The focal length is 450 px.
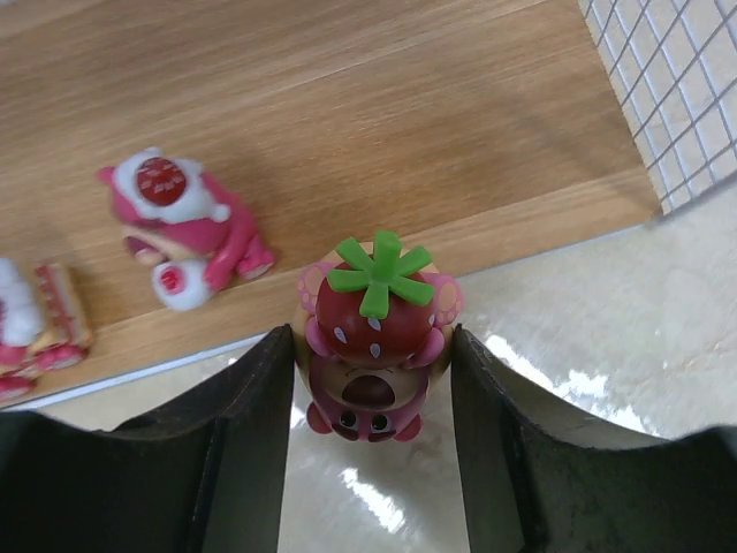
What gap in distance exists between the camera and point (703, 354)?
163 millimetres

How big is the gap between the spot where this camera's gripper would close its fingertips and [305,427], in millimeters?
57

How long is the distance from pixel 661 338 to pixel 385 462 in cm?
11.3

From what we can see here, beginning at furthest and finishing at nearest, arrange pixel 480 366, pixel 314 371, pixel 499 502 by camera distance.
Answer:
1. pixel 314 371
2. pixel 480 366
3. pixel 499 502

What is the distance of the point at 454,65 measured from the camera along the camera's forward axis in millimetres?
180

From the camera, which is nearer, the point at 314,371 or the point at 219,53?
the point at 314,371

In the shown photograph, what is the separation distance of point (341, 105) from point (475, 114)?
54 mm

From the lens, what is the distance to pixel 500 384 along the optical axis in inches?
3.76

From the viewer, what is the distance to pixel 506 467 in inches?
2.88

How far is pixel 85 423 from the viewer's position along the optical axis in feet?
0.637

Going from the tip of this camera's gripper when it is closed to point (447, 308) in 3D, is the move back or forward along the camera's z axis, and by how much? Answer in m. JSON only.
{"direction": "back", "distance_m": 0.021}

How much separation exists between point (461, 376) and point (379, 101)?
0.396 ft

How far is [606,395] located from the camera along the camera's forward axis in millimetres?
166

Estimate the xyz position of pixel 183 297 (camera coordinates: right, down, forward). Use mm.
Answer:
(-68, 5, 158)

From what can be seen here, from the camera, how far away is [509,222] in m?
0.168

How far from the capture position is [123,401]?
0.193 meters

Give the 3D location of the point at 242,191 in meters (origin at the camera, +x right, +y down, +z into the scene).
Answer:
(-0.056, -0.038, 0.187)

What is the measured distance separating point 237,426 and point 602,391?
0.464ft

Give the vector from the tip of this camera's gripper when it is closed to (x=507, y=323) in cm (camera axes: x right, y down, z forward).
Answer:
(5.1, -0.3, 2.5)

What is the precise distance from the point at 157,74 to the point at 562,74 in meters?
0.173

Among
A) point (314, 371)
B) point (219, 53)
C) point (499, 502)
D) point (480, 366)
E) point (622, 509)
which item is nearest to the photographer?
point (622, 509)

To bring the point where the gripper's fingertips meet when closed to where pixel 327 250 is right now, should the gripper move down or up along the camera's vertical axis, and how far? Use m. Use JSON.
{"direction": "up", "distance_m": 0.031}

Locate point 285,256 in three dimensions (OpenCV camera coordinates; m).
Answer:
(-0.037, -0.011, 0.180)

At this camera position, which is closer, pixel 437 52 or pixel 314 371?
pixel 314 371

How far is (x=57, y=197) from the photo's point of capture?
0.200m

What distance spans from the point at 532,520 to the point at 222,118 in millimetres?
188

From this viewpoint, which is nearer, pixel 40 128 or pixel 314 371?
pixel 314 371
